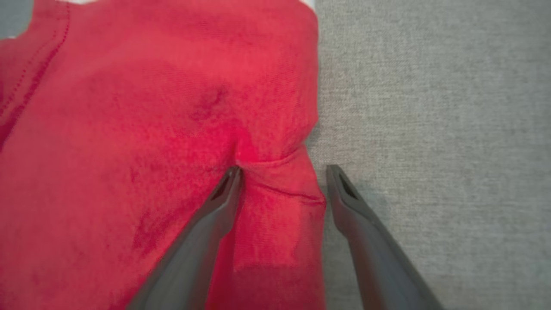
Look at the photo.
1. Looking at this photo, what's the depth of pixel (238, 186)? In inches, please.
Looks like 3.8 inches.
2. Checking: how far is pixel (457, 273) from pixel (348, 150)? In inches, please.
Estimated: 2.6 inches.
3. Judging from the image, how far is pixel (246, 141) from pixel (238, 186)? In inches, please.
They're about 0.9 inches apart.
